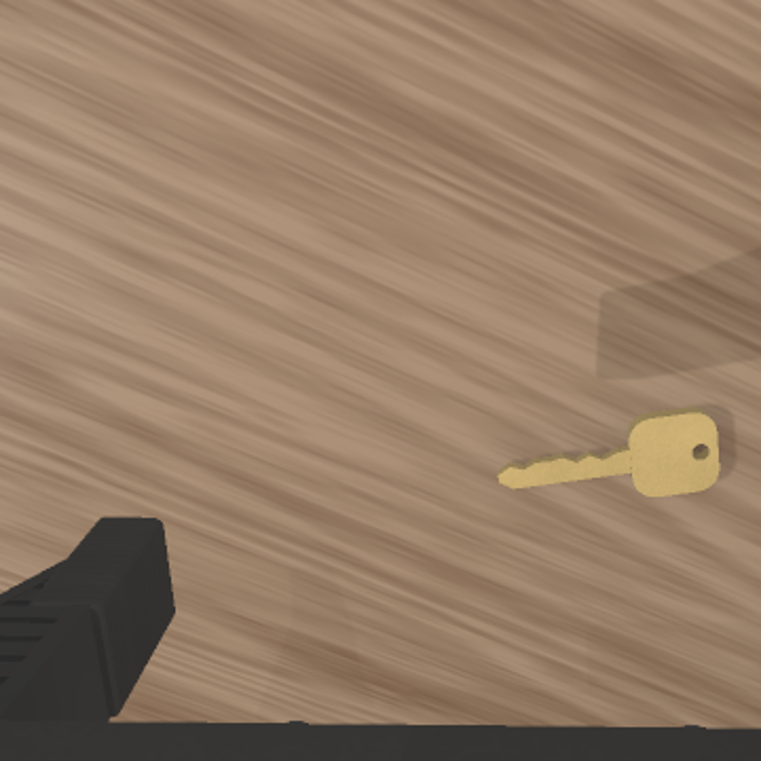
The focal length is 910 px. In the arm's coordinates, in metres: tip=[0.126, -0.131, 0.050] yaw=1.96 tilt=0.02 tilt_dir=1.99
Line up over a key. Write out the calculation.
Key: pixel (643, 457)
Where the gripper would land: (492, 406)
Offset right in the picture ≈ 0.034 m
Offset up in the picture ≈ -0.011 m
Picture right, in the arm's axes = (cos(yaw), sin(yaw)) = (cos(1.96), sin(1.96)) = (-0.379, 0.925)
Picture up, in the arm's axes = (-sin(yaw), cos(yaw)) = (-0.925, -0.379)
Move = offset right * picture right + offset up * picture up = 0.034 * (-0.379, 0.925) + (-0.011) * (-0.925, -0.379) = (-0.003, 0.036) m
Goal = tip + move = (0.126, -0.131) + (-0.003, 0.036) = (0.123, -0.095) m
Length of the move = sqrt((-0.003)^2 + 0.036^2) = 0.036 m
Lined up already (within 0.02 m)? 0.036 >= 0.02, so no
